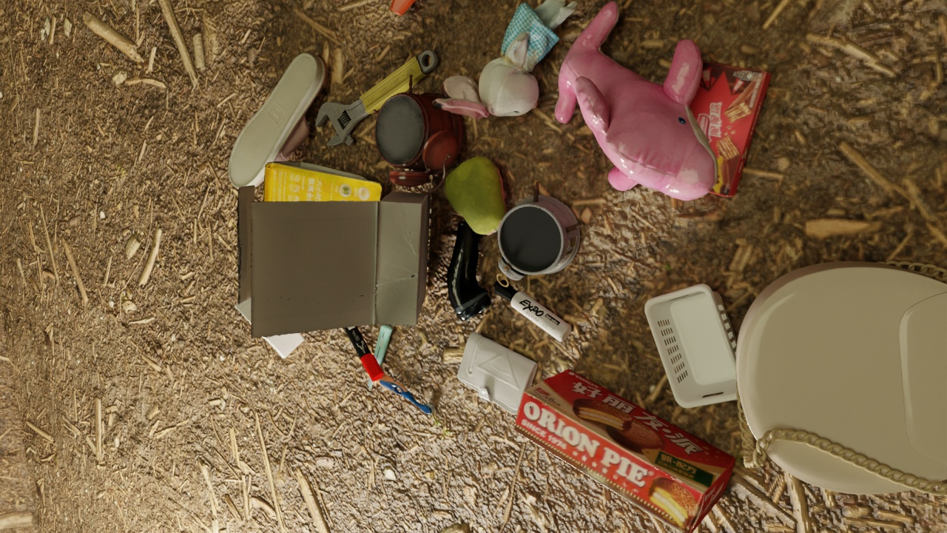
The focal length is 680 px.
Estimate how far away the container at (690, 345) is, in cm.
76.4
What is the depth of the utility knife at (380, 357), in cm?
112.0
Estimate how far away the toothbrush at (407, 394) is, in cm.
109.2
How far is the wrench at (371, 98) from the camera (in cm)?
104.5
